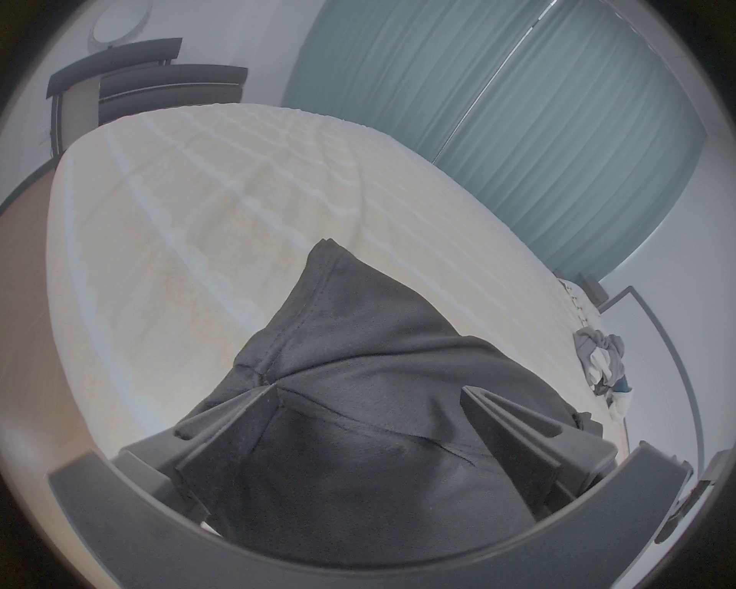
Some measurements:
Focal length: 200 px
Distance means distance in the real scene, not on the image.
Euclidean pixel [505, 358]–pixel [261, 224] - 267 millimetres
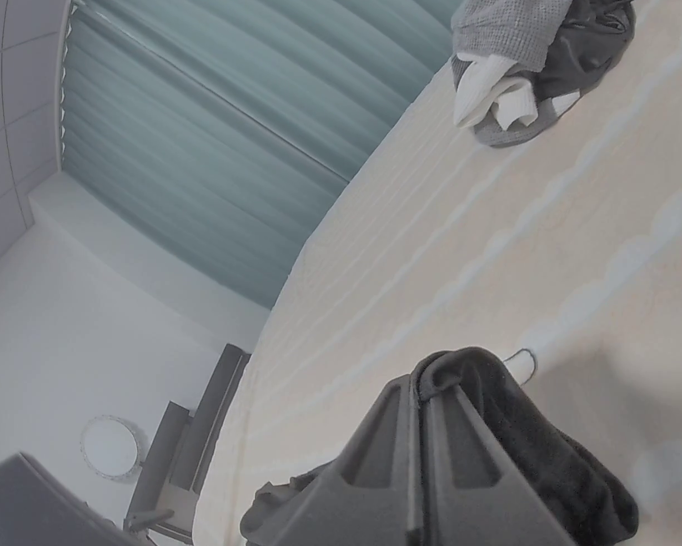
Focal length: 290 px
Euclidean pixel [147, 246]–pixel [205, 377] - 1260 millimetres
